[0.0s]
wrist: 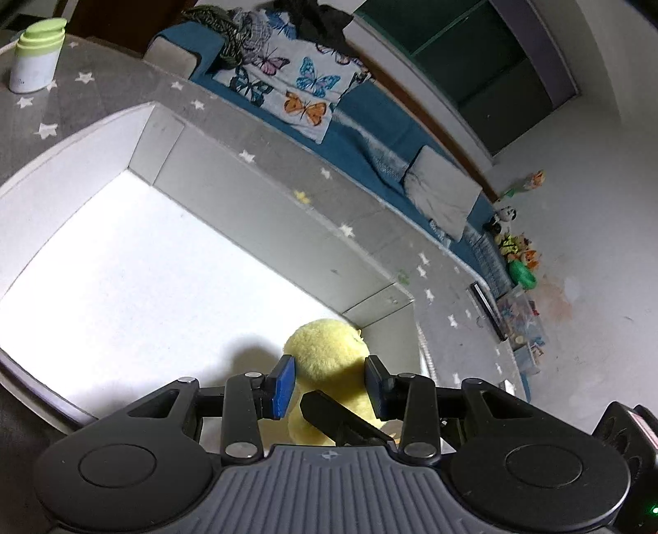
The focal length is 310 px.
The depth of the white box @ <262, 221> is 0.229 m.
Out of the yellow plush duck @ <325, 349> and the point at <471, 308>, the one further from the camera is the point at <471, 308>.
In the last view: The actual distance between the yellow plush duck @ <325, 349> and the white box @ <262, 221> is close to 0.129 m.
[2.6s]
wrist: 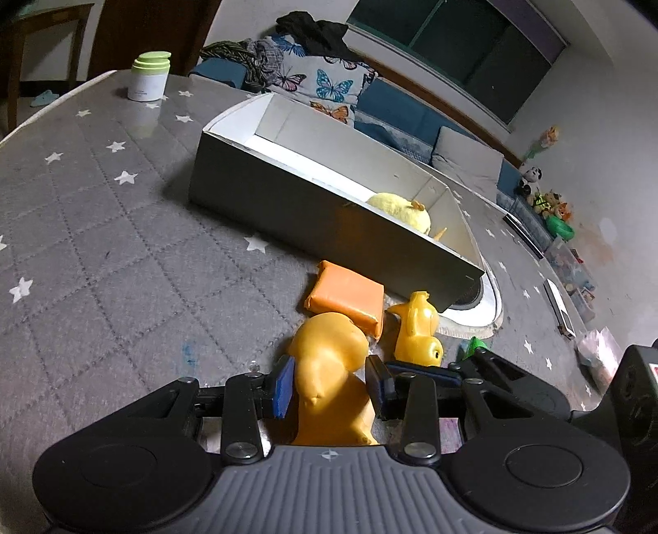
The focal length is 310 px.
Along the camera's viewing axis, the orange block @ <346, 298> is 0.224 m out.
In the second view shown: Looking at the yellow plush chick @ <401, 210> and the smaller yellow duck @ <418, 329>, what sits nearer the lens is the smaller yellow duck.
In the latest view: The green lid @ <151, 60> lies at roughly 0.285 m from the camera.
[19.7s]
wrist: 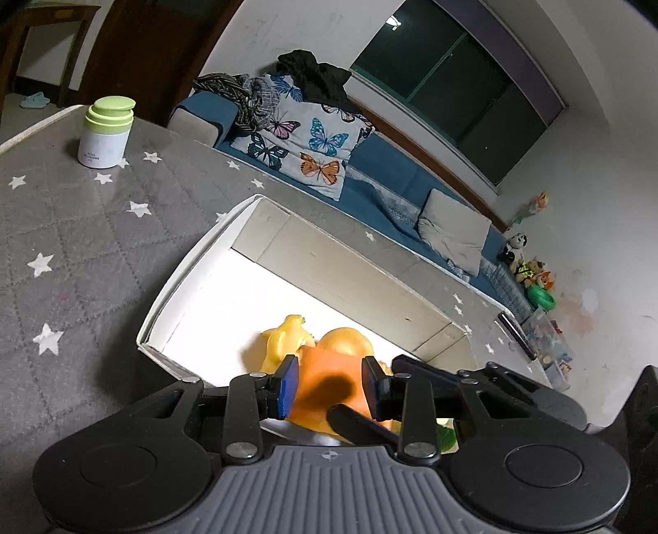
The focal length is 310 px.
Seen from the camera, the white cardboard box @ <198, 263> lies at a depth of 0.168 m.
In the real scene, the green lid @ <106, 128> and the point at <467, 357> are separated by 0.466 m, point to point.
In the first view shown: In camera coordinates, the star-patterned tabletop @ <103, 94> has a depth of 0.212 m.
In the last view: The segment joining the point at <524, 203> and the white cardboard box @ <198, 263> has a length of 3.068 m.
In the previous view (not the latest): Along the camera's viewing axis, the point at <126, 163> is 0.238 m out.
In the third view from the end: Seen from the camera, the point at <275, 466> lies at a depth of 0.054 m.
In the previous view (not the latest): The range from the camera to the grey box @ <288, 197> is 0.229 m.
